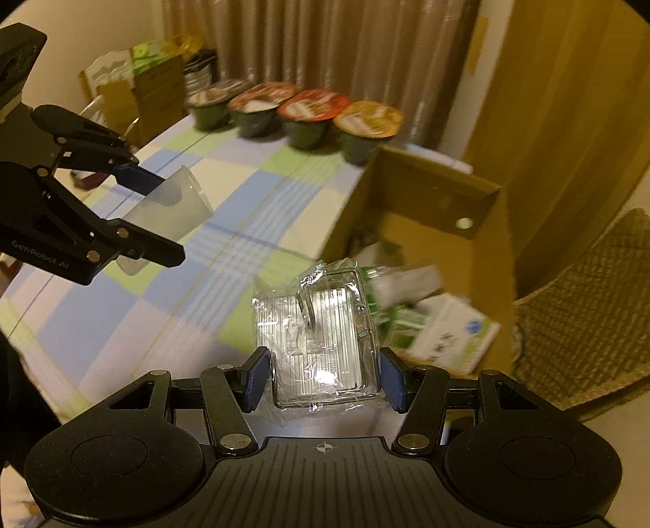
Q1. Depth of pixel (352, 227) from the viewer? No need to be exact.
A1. It's about 17 inches away.

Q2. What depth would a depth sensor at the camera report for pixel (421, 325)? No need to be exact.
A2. Approximately 13 inches.

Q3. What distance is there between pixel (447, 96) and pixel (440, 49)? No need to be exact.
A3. That's roughly 10 inches.

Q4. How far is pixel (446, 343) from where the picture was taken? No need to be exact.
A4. Close to 12 inches.

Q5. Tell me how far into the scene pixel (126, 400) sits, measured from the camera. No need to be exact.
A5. I'd say 3 inches.

